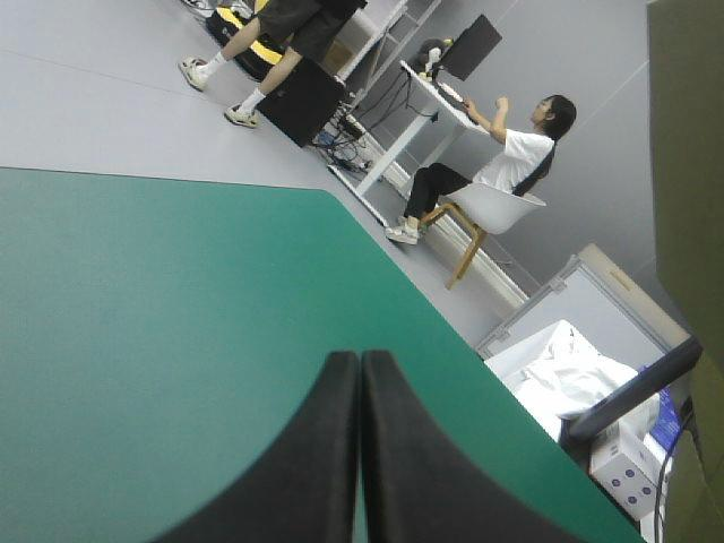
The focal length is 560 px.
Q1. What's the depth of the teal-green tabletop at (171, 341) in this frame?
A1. About 0.436 m

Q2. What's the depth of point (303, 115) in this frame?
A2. About 3.300 m

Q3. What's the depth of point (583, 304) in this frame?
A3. About 2.598 m

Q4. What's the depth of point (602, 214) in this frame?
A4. About 3.683 m

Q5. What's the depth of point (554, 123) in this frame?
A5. About 3.152 m

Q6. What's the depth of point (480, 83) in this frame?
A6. About 3.795 m

